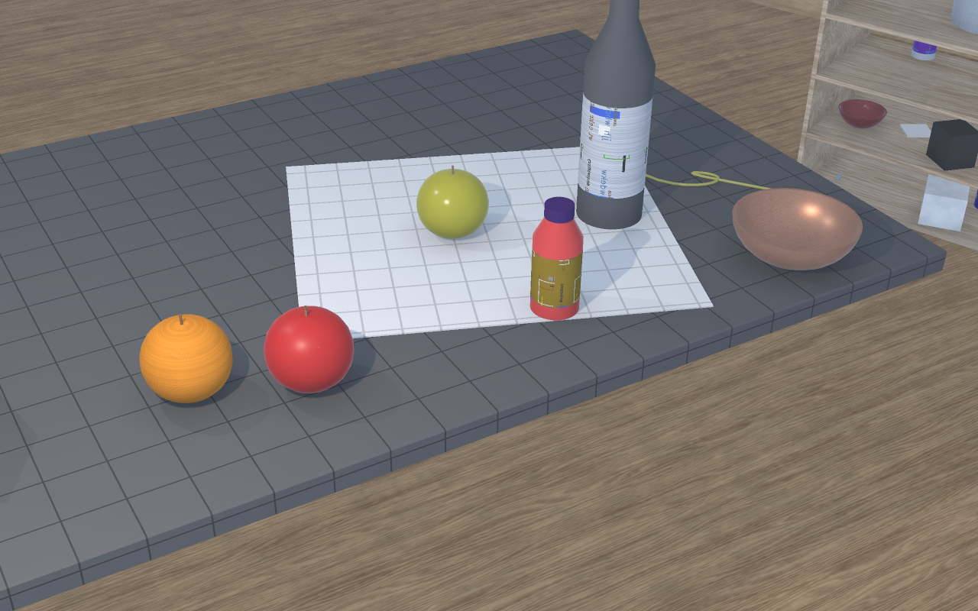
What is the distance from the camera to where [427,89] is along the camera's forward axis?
1774 mm

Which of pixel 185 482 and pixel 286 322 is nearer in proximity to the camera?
pixel 185 482

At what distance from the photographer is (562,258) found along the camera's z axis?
4.162 feet

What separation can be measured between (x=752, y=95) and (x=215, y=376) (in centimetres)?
258.7

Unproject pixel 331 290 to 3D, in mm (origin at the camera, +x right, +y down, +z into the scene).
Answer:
(-164, -16, 1349)

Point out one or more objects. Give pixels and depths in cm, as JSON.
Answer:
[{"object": "bottle", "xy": [556, 262], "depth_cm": 127.1}]

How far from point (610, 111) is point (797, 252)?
0.812 ft

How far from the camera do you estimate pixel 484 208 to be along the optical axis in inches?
55.66

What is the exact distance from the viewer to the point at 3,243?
142.2 centimetres

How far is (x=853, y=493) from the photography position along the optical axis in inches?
85.08

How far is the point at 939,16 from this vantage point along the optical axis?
9.140ft

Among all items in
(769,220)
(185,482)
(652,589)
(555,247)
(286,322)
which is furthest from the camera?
(652,589)

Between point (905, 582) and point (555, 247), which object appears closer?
point (555, 247)

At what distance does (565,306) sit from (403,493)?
3.042 ft

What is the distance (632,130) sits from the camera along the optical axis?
1.396m

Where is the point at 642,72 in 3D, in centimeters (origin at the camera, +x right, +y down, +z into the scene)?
(16.2, -24.7, 136.3)

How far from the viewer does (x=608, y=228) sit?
1.462 m

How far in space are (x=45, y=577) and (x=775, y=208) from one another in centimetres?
87.0
